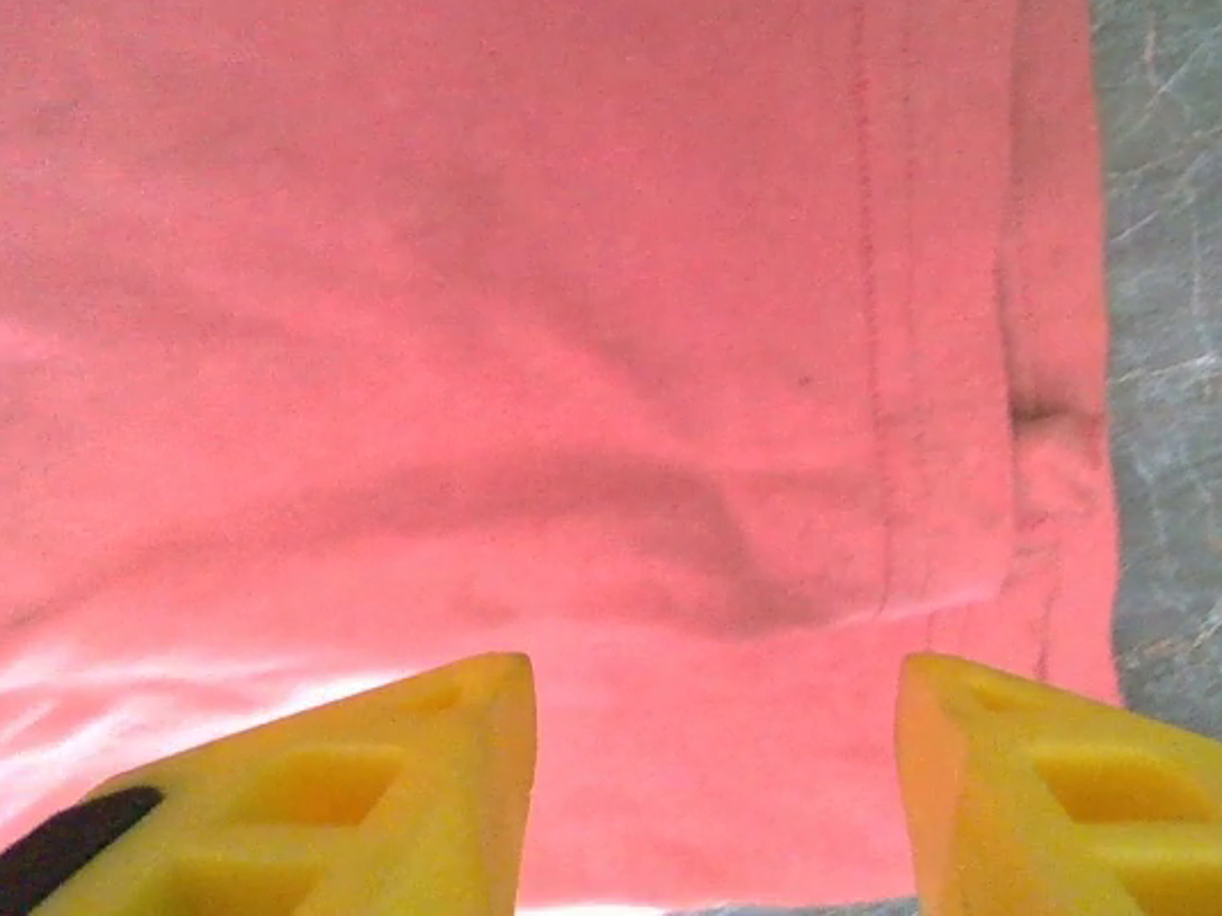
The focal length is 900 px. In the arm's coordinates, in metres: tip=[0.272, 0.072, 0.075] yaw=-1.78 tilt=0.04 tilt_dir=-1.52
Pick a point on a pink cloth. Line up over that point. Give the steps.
Pink cloth: at (542, 236)
Going straight down, the gripper lands at: (705, 421)
Gap right in the image ≈ -0.023 m
Gap up in the image ≈ 0.033 m
Image right, in the arm's axes = (cos(yaw), sin(yaw)) = (cos(-1.78), sin(-1.78)) = (-0.208, -0.978)
Image up, in the arm's axes = (-sin(yaw), cos(yaw)) = (0.978, -0.208)
Move = gap right × image right + gap up × image up = -0.023 × (-0.208, -0.978) + 0.033 × (0.978, -0.208) = (0.037, 0.016) m
Goal = tip + move = (0.272, 0.072) + (0.037, 0.016) = (0.309, 0.088) m
Length of the move = √(0.037² + 0.016²) = 0.040 m
Lined up already (within 0.02 m)? 0.040 ≥ 0.02, so no
